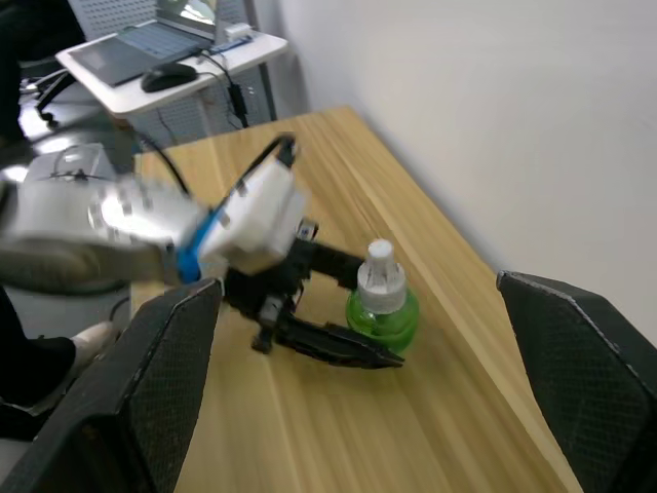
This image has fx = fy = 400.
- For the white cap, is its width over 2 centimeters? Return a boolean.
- True
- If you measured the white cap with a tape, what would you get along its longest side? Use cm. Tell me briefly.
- 4.9 centimeters end to end.
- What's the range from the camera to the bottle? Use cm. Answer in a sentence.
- It's roughly 26.2 centimeters from the lens.
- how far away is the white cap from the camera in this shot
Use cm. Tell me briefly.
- Maybe 25.3 centimeters.
